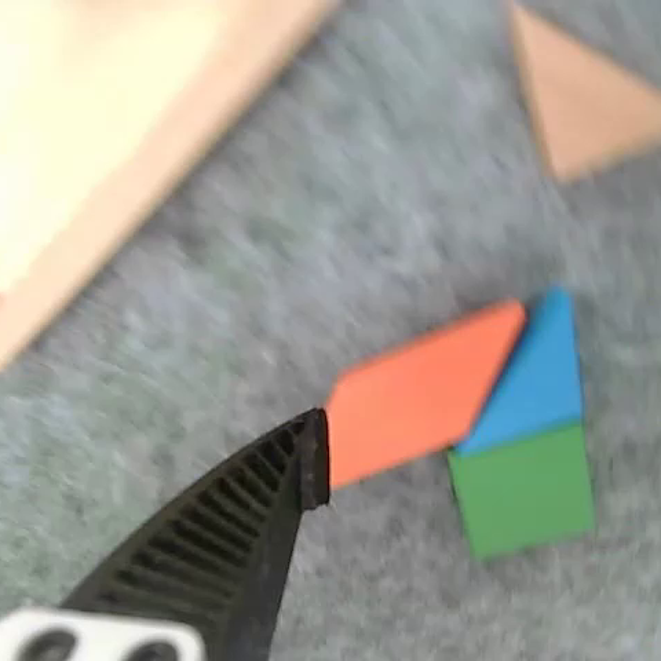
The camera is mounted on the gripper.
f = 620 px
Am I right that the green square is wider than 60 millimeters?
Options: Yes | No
No
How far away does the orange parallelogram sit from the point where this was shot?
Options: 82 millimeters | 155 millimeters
155 millimeters
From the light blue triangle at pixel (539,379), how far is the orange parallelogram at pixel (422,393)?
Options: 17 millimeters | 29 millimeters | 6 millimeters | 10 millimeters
29 millimeters
